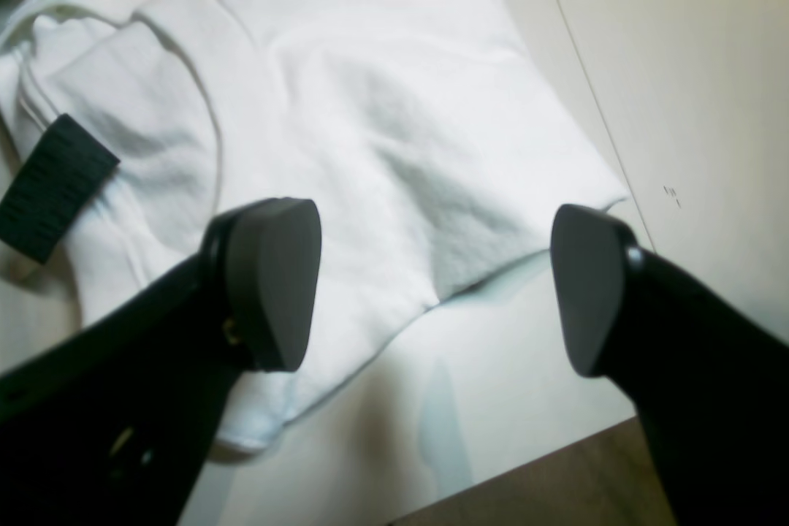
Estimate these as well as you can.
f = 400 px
Give me a length estimate for the black neck tag.
1. 5 cm
2. 7 cm
1
What depth does the camera see the black neck tag at?
1. 24 cm
2. 42 cm
3. 13 cm
3
Estimate the distance that separates the black neck tag at (50, 185) and the shirt at (372, 146).
1. 12 cm
2. 5 cm
3. 2 cm
4. 1 cm
1
